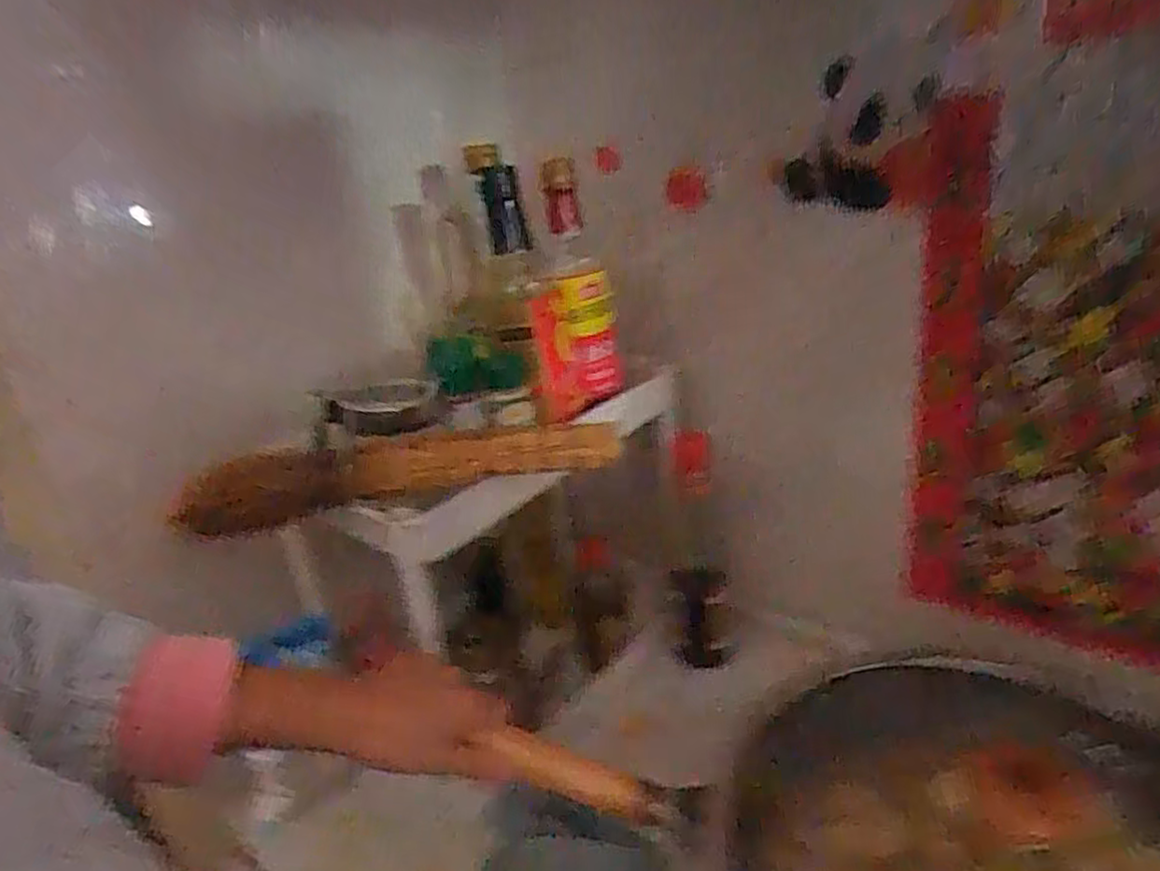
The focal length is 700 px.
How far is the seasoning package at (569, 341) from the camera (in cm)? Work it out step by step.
Opposite edges: (563, 269), (583, 411)
True size across the view: about 12.7 cm
Size in pixels = sqrt((583 - 563)^2 + (411 - 269)^2) = 143 px
Depth = focal length * true size / size in pixels = 700 * 12.7 / 143 = 62.2 cm
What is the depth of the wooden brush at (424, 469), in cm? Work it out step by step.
Opposite edges: (170, 515), (615, 429)
True size across the view: about 32.0 cm
Size in pixels = sqrt((615 - 170)^2 + (515 - 429)^2) = 453 px
Depth = focal length * true size / size in pixels = 700 * 32.0 / 453 = 49.4 cm
